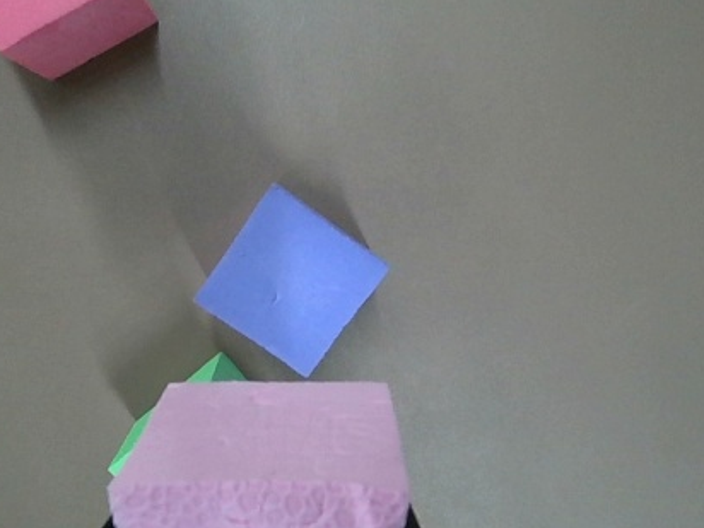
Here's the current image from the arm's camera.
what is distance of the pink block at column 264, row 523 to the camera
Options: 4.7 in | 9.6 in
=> 4.7 in
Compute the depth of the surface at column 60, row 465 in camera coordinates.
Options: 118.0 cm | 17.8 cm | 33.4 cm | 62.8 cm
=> 33.4 cm
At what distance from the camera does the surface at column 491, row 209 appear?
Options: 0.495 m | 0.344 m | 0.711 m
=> 0.344 m
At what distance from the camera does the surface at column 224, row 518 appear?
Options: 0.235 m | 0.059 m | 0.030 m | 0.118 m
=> 0.118 m
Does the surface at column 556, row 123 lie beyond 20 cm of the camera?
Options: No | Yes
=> Yes
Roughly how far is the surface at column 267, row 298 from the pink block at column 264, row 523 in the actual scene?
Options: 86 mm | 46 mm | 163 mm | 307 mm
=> 163 mm
